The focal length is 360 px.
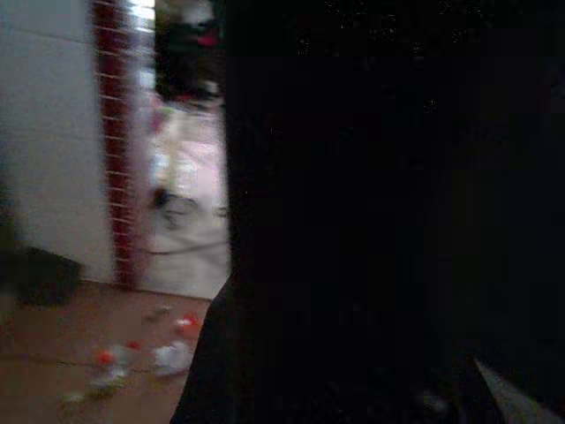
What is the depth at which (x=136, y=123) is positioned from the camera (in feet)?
3.073

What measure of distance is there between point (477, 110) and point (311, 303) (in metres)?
0.035

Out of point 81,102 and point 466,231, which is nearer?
point 466,231

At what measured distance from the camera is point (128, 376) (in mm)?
908

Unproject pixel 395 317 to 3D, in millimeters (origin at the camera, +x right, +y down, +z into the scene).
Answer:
(17, 17, 54)

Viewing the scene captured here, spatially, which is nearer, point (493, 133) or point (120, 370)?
point (493, 133)

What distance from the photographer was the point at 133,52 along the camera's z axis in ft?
2.831

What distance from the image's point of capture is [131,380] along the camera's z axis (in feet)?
2.964

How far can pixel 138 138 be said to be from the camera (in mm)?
967

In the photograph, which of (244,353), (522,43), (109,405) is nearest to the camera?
(522,43)

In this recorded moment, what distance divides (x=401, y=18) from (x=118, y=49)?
0.900 m

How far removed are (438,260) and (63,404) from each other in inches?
41.39

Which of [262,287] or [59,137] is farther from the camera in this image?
[59,137]

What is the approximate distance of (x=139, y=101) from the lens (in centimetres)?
93.9

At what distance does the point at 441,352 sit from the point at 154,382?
101.4 centimetres

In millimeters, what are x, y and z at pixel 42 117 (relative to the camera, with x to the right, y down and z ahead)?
(-592, -217, 882)

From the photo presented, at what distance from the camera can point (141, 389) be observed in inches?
34.93

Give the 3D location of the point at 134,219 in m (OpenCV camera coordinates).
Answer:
(-0.430, 0.037, 1.035)

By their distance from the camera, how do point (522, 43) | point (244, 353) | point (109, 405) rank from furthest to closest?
point (109, 405) > point (244, 353) > point (522, 43)

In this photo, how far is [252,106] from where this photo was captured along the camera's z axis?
0.046 m

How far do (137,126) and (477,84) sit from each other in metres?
1.013

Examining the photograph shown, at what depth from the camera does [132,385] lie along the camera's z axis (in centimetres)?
89.2

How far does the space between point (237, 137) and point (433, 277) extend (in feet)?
0.111
